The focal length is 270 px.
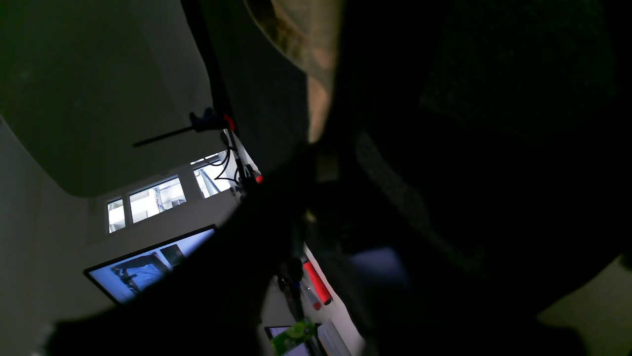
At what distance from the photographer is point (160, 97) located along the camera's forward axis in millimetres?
681

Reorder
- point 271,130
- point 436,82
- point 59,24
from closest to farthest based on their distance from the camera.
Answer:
point 436,82, point 271,130, point 59,24

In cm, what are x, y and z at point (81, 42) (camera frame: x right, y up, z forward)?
(-50.9, 29.1, 55.8)

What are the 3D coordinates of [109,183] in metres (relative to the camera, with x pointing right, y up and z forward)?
(-0.604, -0.009, 0.758)

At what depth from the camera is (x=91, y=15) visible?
54.1 centimetres

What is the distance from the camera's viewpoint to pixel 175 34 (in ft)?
2.032

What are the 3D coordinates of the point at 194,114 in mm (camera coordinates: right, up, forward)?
(-351, 180, 738)

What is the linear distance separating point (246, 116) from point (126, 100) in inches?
15.24

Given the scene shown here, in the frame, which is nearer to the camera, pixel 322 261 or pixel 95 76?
pixel 322 261

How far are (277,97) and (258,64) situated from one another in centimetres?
4.7

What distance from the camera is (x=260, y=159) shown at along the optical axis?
20.32 inches

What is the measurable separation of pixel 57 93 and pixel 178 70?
0.848 feet

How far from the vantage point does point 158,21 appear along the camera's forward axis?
592 mm

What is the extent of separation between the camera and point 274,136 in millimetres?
368

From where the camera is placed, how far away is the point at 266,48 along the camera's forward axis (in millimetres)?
272

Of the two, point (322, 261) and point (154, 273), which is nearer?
point (322, 261)

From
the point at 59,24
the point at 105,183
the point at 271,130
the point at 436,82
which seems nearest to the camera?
the point at 436,82

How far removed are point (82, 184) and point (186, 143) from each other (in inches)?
11.67

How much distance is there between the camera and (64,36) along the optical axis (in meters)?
0.541

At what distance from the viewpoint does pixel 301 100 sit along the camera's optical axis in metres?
0.250

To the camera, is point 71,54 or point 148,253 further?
point 148,253

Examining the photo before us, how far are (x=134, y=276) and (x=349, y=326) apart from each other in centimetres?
82.0

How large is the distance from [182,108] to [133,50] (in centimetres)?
16.4
